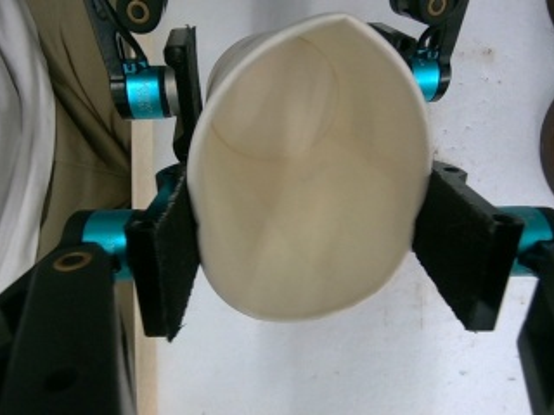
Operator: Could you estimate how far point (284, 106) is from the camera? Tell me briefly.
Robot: Looking through the camera, point (284, 106) is about 14.4 cm away.
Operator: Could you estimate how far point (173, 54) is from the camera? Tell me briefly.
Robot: Looking through the camera, point (173, 54) is about 10.6 cm away.
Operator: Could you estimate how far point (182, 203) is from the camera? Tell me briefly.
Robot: Looking through the camera, point (182, 203) is about 8.7 cm away.
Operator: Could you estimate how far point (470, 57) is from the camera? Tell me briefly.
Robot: Looking through the camera, point (470, 57) is about 23.7 cm away.
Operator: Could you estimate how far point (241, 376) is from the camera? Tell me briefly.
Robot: Looking through the camera, point (241, 376) is about 23.1 cm away.
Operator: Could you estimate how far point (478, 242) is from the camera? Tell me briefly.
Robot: Looking through the camera, point (478, 242) is about 7.8 cm away.
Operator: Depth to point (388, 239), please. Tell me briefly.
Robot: The range from the camera to point (388, 239) is 11.0 cm.
